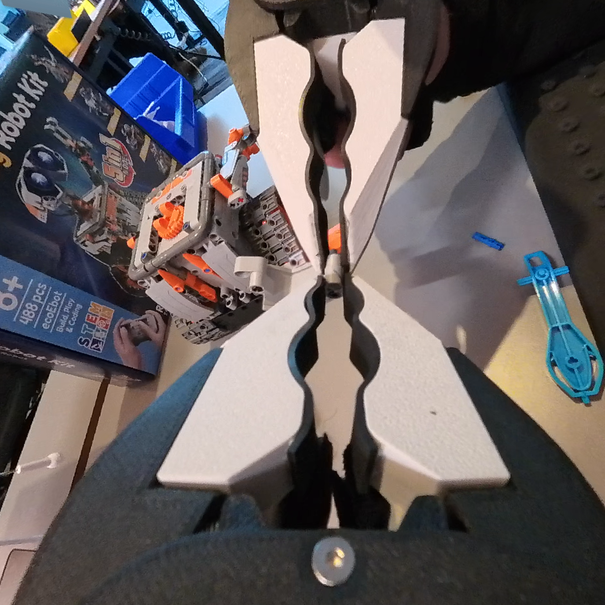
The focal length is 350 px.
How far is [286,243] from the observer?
0.951 ft

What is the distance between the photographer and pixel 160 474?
66 mm

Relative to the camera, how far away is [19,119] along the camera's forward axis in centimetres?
37.2

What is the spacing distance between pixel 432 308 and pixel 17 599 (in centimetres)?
24.4

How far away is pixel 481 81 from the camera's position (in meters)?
0.260

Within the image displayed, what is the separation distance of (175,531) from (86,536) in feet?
0.045

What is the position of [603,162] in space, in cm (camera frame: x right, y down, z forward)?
(18.5, -8.5, 20.1)

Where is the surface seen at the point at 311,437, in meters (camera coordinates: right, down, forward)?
(0.003, 0.029, 0.073)

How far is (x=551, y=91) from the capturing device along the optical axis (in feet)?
0.795

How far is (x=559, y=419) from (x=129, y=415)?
41.5 centimetres

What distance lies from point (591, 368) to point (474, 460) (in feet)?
0.551

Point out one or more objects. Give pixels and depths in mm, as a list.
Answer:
- boxed robot kit [20,212]: 348 mm
- counter [440,212]: 282 mm

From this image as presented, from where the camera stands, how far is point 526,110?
0.824ft

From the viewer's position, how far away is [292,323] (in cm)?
10.4

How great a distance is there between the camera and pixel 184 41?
3292 millimetres
